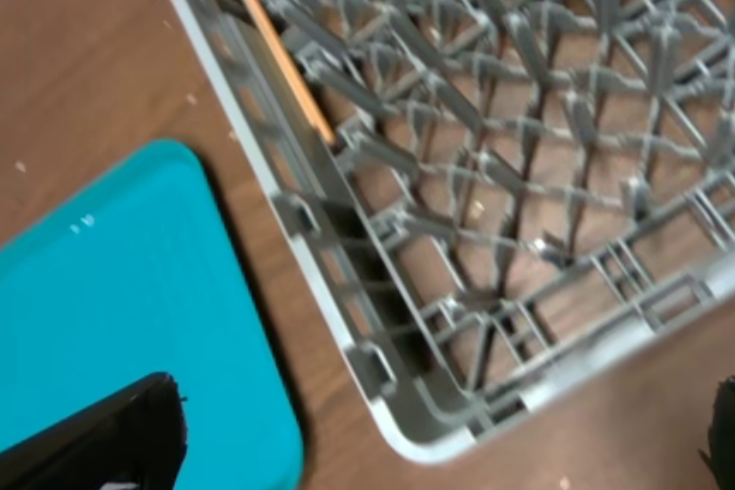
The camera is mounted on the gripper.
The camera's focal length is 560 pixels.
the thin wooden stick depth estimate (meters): 0.414
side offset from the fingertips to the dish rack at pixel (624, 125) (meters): right: 0.111
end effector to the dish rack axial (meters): 0.268
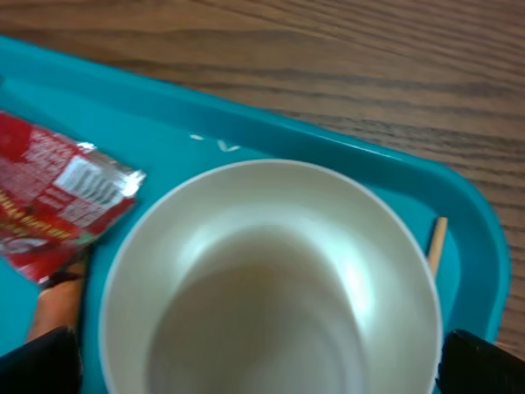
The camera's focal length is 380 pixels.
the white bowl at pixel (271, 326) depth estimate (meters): 0.167
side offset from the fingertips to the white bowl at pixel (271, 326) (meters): right: 0.005
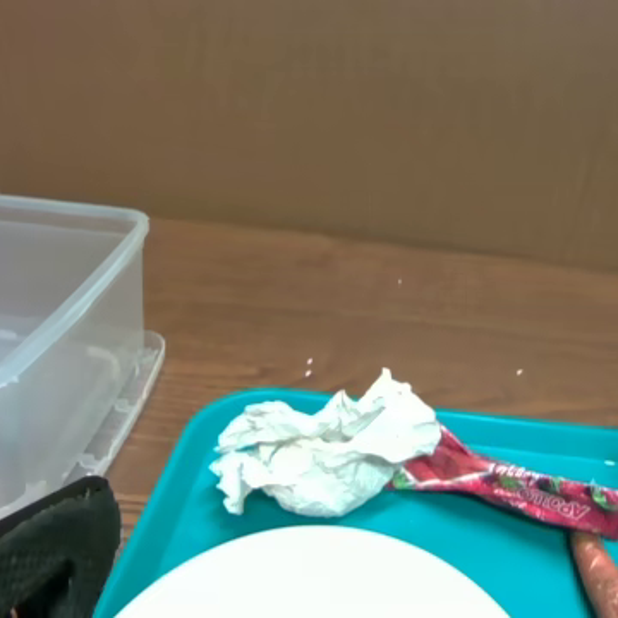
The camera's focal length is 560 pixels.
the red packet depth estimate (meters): 0.284
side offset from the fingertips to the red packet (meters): right: 0.096
